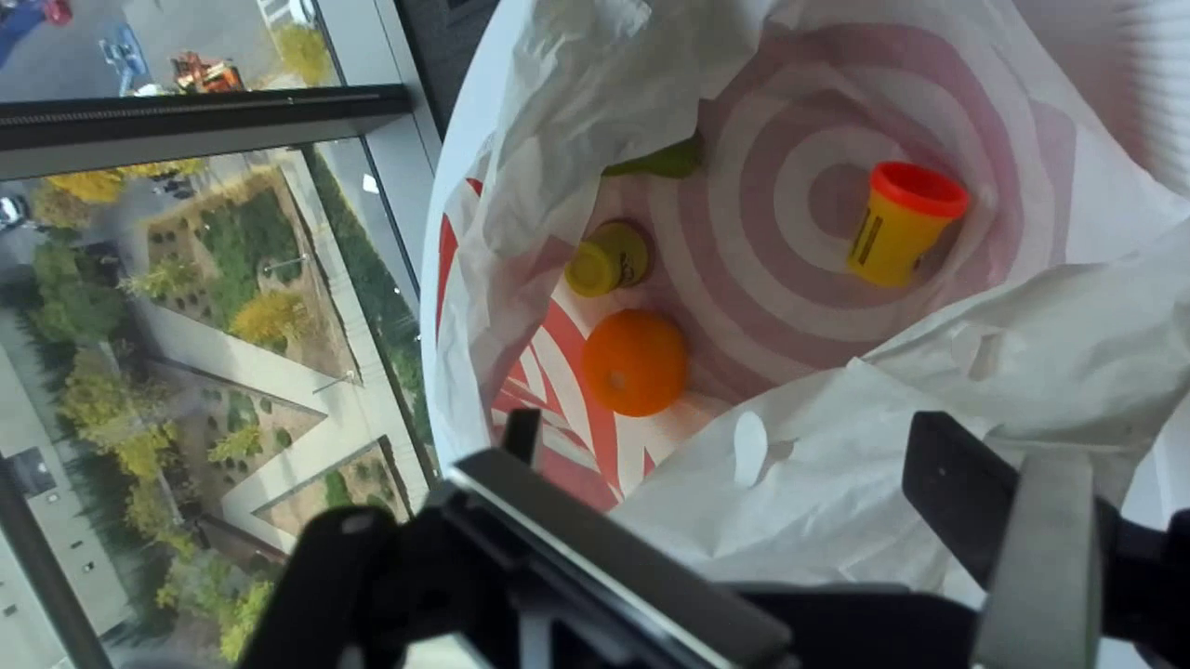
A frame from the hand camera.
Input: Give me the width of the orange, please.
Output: 77 mm.
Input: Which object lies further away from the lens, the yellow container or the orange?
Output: The orange.
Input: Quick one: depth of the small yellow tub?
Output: 455 mm.
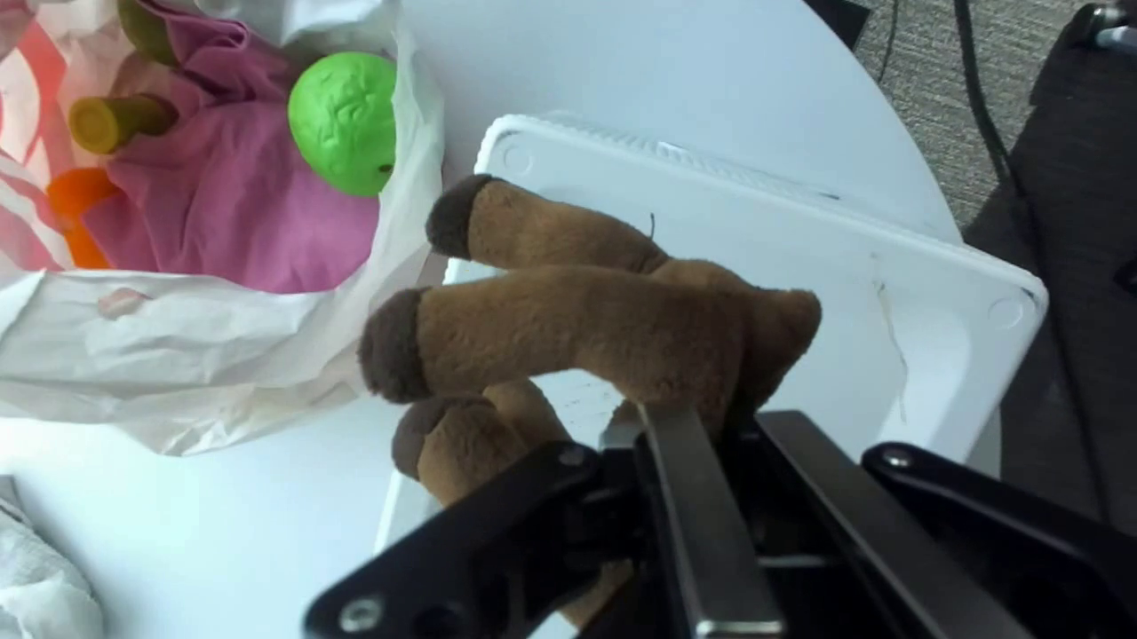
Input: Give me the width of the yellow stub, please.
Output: 33 mm.
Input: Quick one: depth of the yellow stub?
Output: 452 mm.
